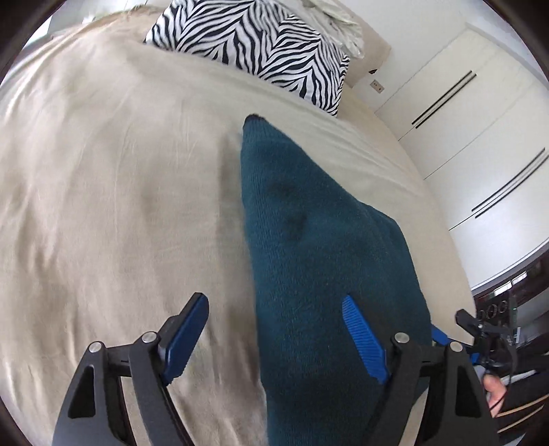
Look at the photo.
farther of pixel column 356, row 277 and pixel column 436, row 197 ... pixel column 436, row 197
pixel column 130, row 100 depth from viewpoint (metres) ... 0.16
pixel column 226, row 63 distance from viewpoint (metres) ... 0.36
range to pixel column 419, row 161 (metres) ... 1.44
range to pixel column 441, row 134 (metres) ... 1.22
